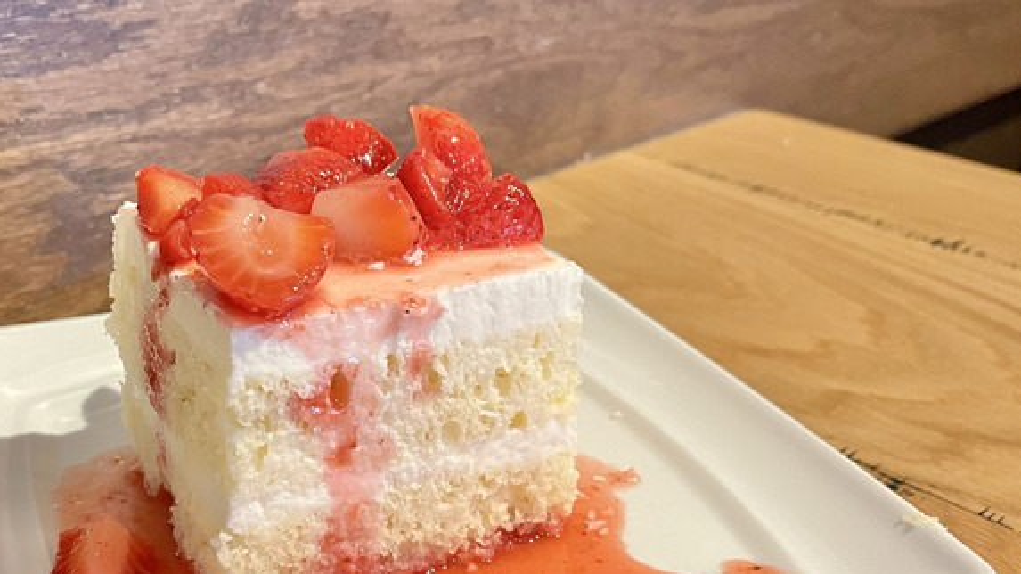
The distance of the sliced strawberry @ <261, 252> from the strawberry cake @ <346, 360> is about 3.0 cm.
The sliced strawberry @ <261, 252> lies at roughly 31.2 cm from the camera.
